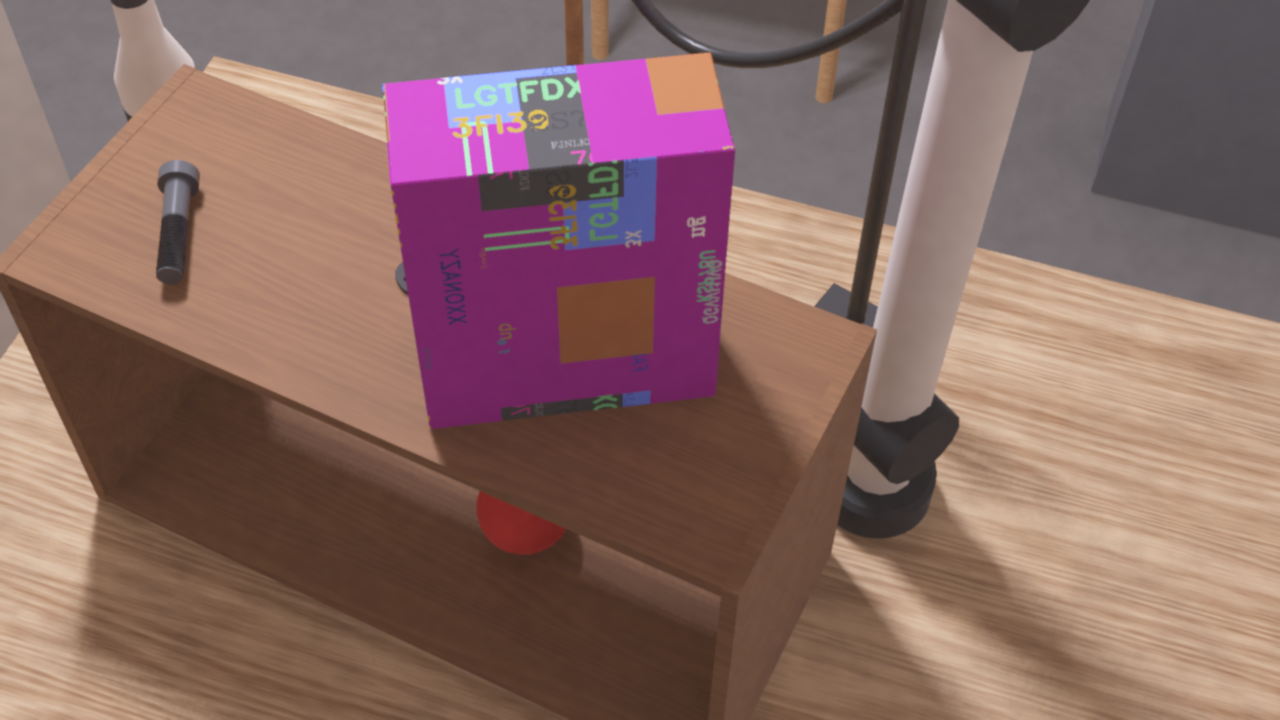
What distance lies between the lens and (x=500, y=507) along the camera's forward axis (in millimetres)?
1117

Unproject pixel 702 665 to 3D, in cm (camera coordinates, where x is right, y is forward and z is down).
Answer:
(4.2, 110.9, 20.4)

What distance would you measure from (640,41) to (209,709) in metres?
1.877

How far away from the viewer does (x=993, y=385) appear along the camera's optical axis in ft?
4.143

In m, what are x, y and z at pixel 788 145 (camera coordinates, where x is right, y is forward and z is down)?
(0.237, 2.646, -0.342)

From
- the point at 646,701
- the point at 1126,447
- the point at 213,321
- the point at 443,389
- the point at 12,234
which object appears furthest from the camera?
the point at 12,234

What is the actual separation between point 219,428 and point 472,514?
0.668 ft

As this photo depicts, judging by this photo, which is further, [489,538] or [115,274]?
[489,538]

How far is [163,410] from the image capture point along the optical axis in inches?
47.78

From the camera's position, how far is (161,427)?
4.000 ft

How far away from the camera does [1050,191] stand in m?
2.593

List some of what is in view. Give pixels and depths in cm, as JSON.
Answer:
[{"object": "box", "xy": [563, 235], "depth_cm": 80.7}]

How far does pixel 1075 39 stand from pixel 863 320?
68.49 inches

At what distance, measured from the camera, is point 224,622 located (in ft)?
3.726

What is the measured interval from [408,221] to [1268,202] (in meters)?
2.014

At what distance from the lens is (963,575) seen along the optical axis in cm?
116.4

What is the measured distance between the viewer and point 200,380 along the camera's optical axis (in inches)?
49.02

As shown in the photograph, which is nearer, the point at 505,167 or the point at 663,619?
the point at 505,167
